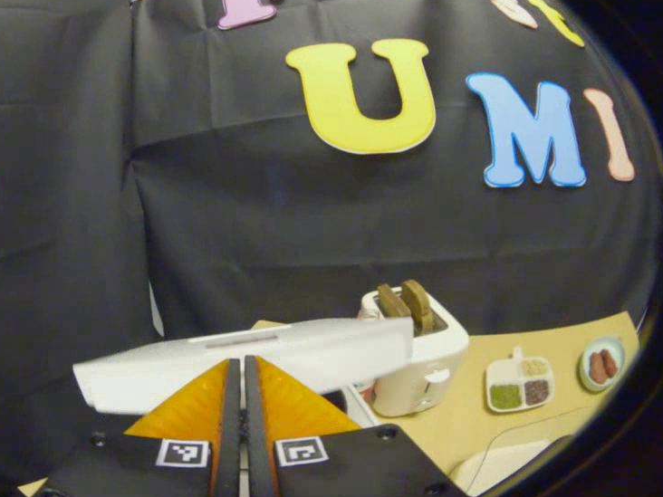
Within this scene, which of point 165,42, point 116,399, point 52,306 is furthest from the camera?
point 165,42

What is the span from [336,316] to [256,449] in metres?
0.694

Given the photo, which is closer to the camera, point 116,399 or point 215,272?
point 116,399

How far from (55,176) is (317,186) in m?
0.649

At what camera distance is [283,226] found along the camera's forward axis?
2.272 ft

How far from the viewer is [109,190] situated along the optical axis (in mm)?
600

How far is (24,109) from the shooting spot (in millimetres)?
302

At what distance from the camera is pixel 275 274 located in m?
0.730

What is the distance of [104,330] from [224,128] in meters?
0.697

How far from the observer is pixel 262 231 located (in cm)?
70.1

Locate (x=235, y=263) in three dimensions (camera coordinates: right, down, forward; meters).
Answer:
(-0.251, 0.048, 0.735)

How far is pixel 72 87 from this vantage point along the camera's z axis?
16.96 inches

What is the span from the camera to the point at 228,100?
2.027 ft

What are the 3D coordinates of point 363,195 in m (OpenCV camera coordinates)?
(0.078, -0.133, 0.656)

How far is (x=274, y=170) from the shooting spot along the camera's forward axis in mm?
658

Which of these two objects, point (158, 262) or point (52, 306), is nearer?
point (52, 306)

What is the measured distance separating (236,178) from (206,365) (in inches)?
24.32

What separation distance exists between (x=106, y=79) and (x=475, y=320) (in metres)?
1.349

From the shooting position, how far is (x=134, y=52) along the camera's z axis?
0.596 metres

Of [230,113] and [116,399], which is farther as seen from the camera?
[230,113]

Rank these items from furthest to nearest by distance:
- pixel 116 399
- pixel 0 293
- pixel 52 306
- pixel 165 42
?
1. pixel 165 42
2. pixel 52 306
3. pixel 0 293
4. pixel 116 399

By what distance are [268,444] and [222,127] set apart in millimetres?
750

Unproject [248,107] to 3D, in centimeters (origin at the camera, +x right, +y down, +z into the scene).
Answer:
(-18.3, -39.9, 61.9)
